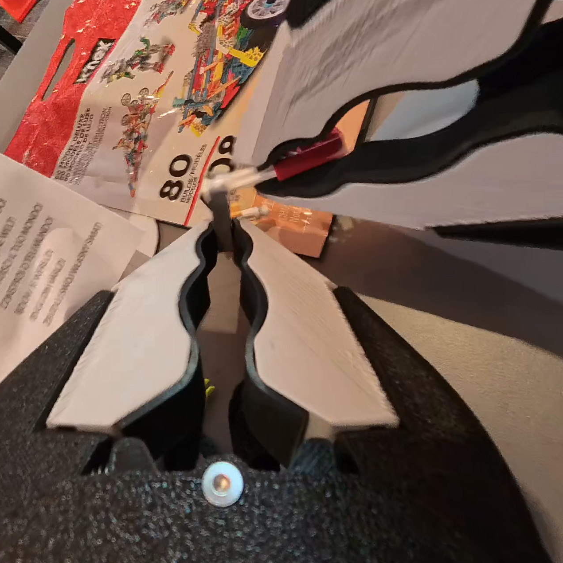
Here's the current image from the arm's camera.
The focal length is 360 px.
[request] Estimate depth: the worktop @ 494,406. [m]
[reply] Somewhere near 0.140 meters.
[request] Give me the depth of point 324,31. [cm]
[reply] Its depth is about 6.6 centimeters.
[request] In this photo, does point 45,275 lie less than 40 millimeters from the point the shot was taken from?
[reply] Nope.
